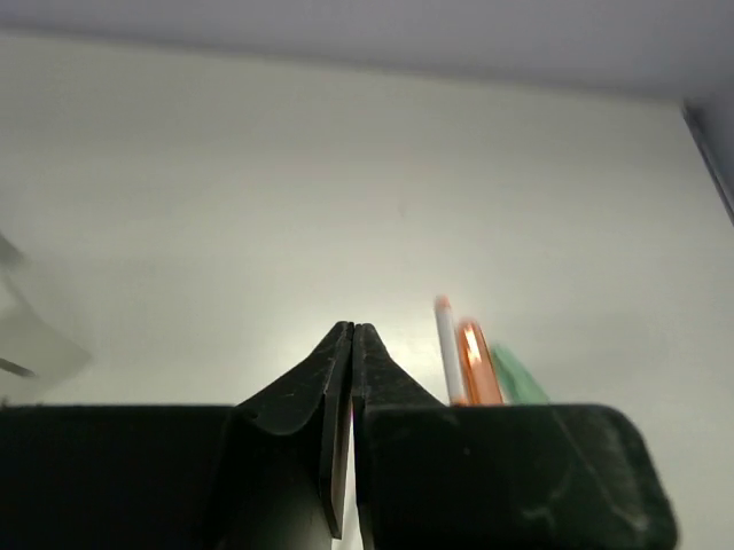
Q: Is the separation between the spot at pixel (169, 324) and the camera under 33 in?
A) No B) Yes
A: B)
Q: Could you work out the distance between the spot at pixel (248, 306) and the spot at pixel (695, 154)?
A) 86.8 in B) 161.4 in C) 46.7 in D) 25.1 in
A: D)
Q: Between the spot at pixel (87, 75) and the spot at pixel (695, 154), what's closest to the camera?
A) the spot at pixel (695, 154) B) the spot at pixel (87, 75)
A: B)
